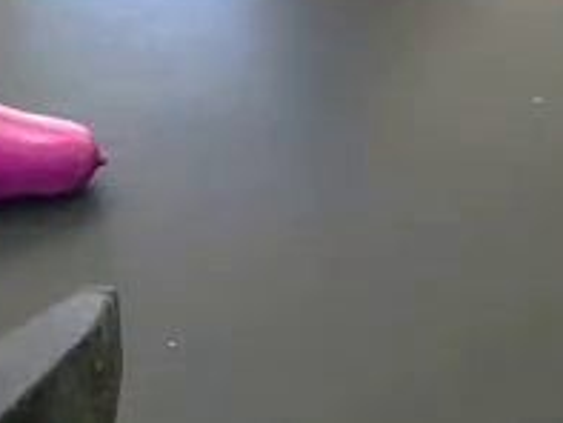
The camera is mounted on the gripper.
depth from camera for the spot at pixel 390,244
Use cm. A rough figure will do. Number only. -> 19
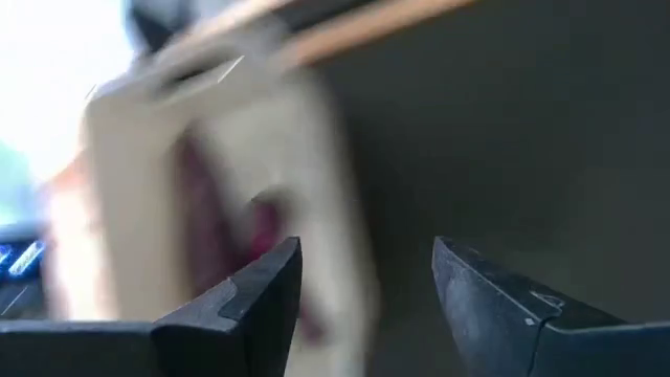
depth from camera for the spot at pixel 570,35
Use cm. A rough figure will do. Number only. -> 18
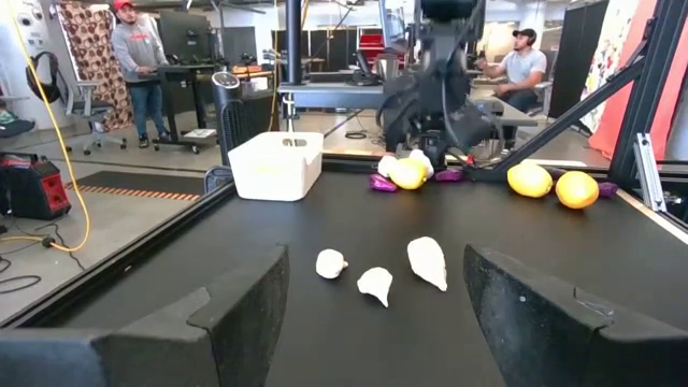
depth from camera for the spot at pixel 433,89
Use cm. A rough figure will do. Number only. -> 43
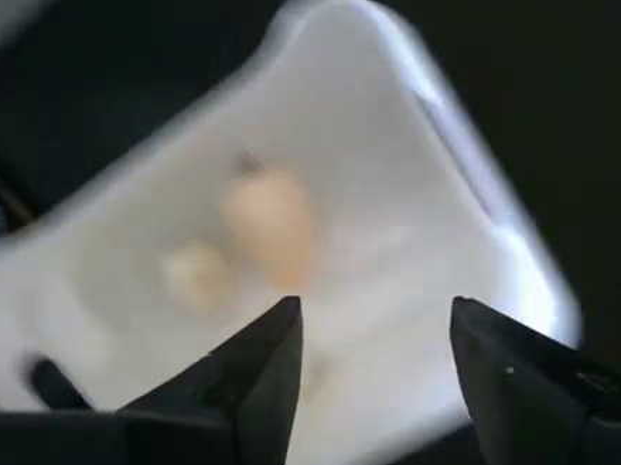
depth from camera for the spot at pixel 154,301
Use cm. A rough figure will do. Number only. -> 25
